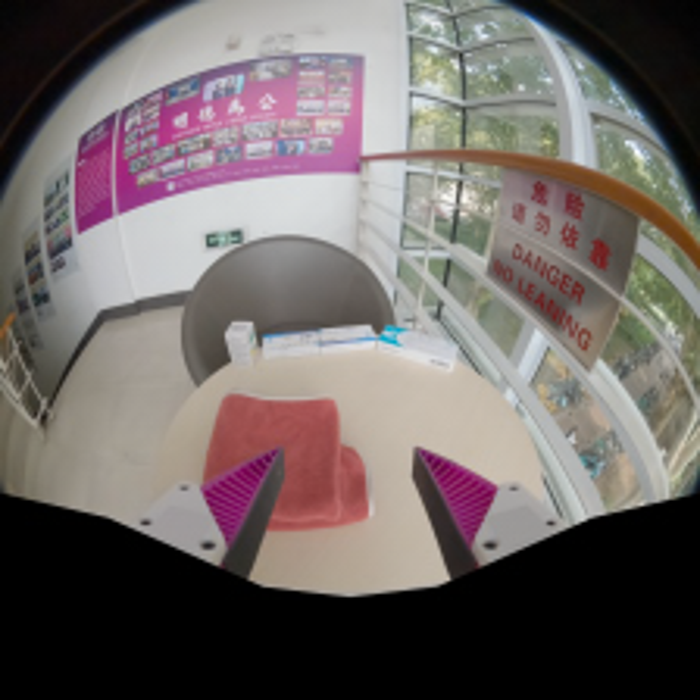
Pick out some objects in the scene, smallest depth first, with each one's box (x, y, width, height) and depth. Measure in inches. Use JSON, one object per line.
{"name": "red towel", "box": [203, 394, 166, 137], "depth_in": 10.8}
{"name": "small white box", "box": [225, 322, 31, 44], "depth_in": 17.8}
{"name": "small white box", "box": [378, 325, 78, 47], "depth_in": 20.5}
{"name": "small white box", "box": [262, 331, 57, 28], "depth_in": 20.7}
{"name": "small white box", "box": [319, 325, 56, 28], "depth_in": 21.1}
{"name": "gray chair", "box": [181, 238, 213, 146], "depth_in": 42.4}
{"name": "green exit sign", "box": [206, 228, 38, 22], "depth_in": 78.1}

